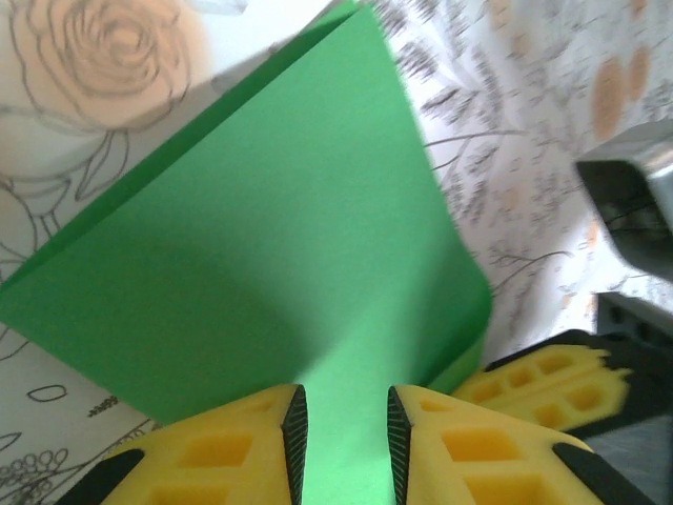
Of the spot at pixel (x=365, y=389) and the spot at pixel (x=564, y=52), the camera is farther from the spot at pixel (x=564, y=52).
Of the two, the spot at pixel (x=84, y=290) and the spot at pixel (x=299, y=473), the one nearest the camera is the spot at pixel (x=84, y=290).
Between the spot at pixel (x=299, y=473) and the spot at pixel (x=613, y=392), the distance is 0.087 m.
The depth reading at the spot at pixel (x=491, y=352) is 0.173 m.
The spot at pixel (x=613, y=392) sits 0.111 m from the camera.
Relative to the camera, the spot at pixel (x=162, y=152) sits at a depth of 0.076 m.
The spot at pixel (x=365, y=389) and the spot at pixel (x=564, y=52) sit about 0.155 m from each other.
